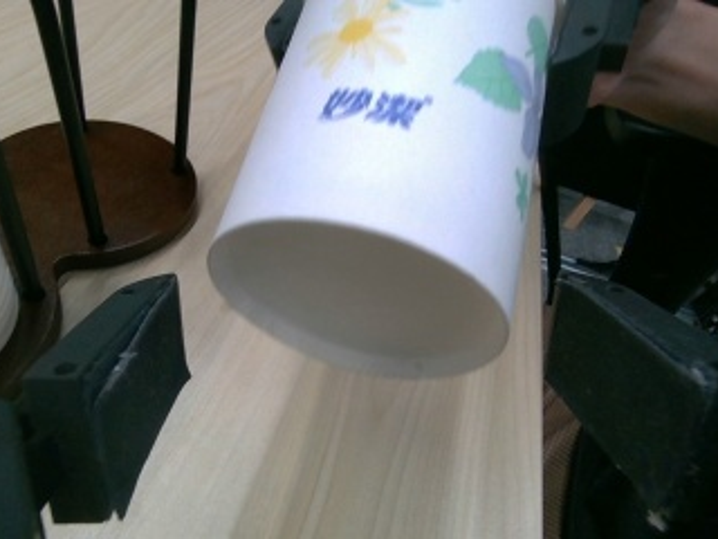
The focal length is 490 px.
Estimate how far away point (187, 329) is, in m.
0.211
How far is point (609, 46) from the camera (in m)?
0.114
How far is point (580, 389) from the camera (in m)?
0.086
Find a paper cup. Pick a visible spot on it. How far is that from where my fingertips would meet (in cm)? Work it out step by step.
Where the fingertips would meet: at (360, 302), depth ≈ 11.4 cm
Paper cup: at (366, 250), depth ≈ 7.6 cm
Forward = object depth - fingertip depth = 7.6 - 11.4 = -3.8 cm
Right of the fingertips ≈ -0.2 cm
Down from the fingertips ≈ -1.0 cm
Total distance = sqrt(forward^2 + right^2 + down^2) = sqrt((-3.8)^2 + (-0.2)^2 + (-1.0)^2) = 3.9 cm
